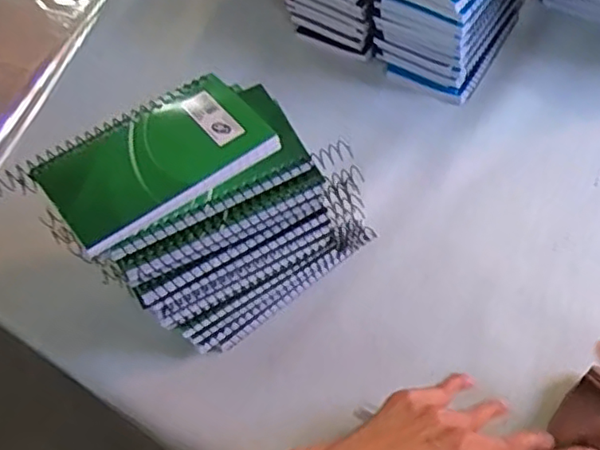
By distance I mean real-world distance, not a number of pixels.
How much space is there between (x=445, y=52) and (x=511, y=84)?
3.09 inches

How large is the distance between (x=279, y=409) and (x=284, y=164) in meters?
0.182

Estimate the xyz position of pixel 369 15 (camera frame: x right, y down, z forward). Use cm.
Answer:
(7.0, -18.7, 59.5)

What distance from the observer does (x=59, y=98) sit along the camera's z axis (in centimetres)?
66.7

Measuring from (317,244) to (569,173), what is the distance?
239 mm

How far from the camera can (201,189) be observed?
39.2cm

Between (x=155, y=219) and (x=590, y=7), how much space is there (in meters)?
0.490

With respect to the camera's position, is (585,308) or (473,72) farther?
(473,72)

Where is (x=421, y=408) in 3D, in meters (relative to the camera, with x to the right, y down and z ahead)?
(0.066, 0.101, 0.316)

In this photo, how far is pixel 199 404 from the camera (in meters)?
0.475

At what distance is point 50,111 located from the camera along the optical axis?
0.658 meters

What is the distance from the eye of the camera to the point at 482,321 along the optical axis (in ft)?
1.479

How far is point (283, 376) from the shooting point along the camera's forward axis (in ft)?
1.513

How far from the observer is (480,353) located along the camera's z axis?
1.429ft

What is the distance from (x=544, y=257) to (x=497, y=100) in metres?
0.177

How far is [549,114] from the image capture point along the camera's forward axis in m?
0.554

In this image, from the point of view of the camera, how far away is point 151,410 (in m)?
0.482

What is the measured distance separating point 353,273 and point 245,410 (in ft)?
0.451

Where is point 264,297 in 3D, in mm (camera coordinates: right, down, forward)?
(-24, 57, 471)
